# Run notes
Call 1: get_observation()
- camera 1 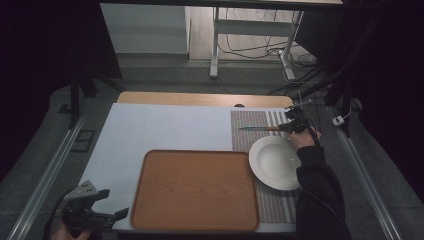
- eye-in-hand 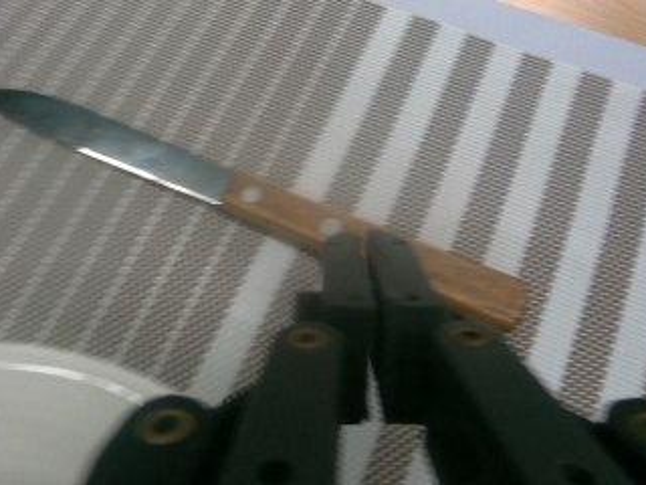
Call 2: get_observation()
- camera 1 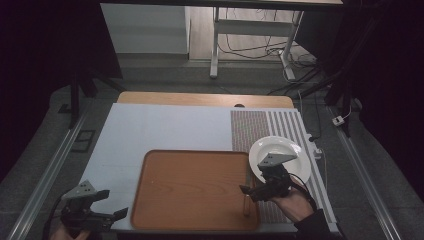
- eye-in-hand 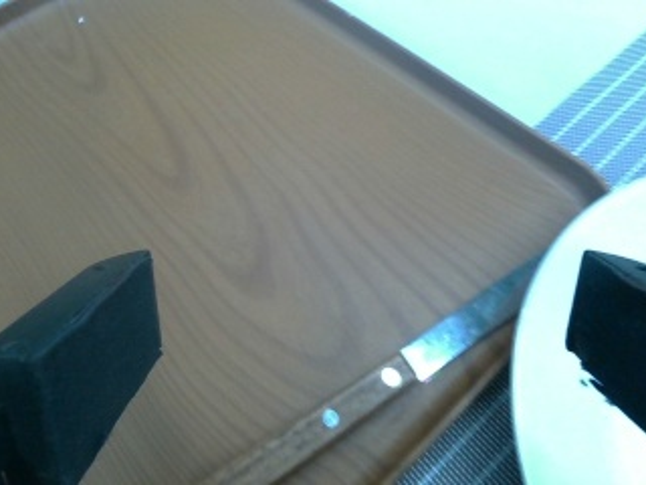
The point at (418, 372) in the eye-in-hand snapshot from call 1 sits 0.076 m from the camera.
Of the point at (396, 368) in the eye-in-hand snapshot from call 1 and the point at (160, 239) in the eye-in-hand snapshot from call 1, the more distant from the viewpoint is the point at (160, 239) in the eye-in-hand snapshot from call 1.
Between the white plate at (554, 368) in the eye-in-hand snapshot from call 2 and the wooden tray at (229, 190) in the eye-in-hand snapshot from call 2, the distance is 0.164 m.
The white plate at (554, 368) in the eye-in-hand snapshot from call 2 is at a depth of 0.147 m.
